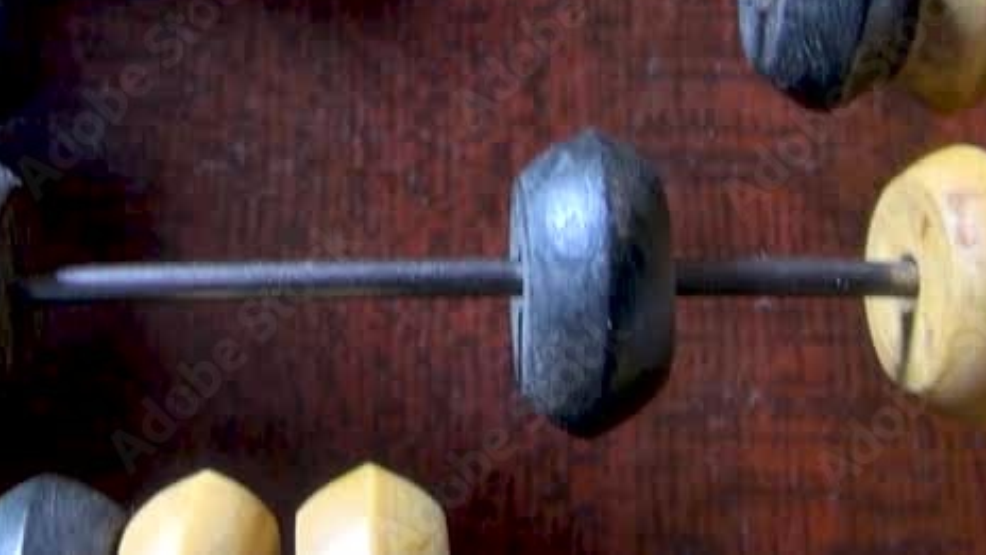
pixel column 215, row 188 depth estimate: 0.250 meters
the worn black bead at column 591, row 283 z distance from camera: 0.211 meters
range to pixel column 634, row 92: 0.253 meters
distance from pixel column 491, row 135 to the worn black bead at column 591, row 283: 0.042 meters
line length pixel column 215, row 188 to pixel column 77, row 86: 0.017 meters
estimated depth of pixel column 77, row 86: 0.254 meters
